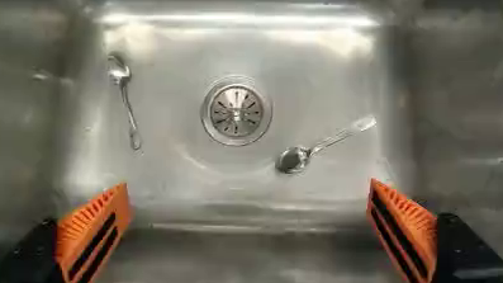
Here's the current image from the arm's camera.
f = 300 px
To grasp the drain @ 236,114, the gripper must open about 4.0 inches.
